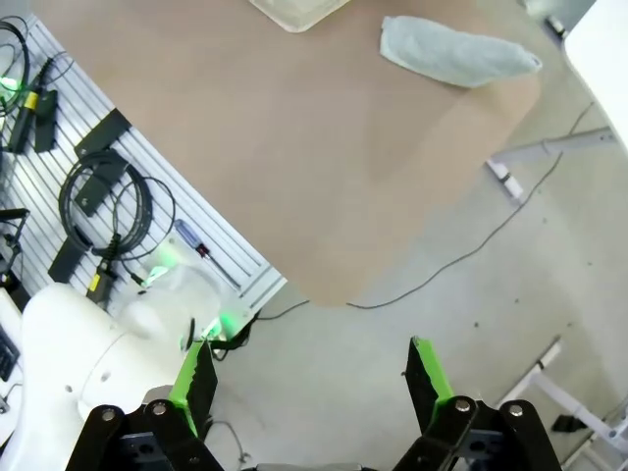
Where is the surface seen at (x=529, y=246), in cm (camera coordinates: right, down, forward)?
(103.6, 1.4, 150.8)

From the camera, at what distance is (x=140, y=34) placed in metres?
0.50

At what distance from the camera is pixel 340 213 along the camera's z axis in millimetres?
546

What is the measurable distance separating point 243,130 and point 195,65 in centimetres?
14.6

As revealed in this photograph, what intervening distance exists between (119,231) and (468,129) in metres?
0.71

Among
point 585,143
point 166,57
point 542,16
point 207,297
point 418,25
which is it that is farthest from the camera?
point 542,16

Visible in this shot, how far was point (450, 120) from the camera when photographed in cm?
53.5

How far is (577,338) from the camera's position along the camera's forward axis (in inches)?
62.04

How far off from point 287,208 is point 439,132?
27.4cm

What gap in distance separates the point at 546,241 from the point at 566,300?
36.9 centimetres

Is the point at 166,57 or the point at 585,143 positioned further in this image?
the point at 585,143

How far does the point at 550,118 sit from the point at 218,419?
223.7cm

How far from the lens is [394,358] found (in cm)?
153.3

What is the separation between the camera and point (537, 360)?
1573 mm

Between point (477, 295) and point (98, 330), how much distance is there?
155.3 cm

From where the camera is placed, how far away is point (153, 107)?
52.0 cm

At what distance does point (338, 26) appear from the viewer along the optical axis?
0.51 metres

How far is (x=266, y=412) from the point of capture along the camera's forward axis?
5.063 ft

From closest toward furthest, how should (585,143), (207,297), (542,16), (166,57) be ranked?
(166,57)
(207,297)
(585,143)
(542,16)

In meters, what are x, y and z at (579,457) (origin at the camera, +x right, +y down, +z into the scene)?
(1.969, 1.593, 1.753)

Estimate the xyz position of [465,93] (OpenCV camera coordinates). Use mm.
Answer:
(255, -255, 530)

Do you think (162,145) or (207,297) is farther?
(207,297)

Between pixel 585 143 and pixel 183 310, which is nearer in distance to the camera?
pixel 183 310
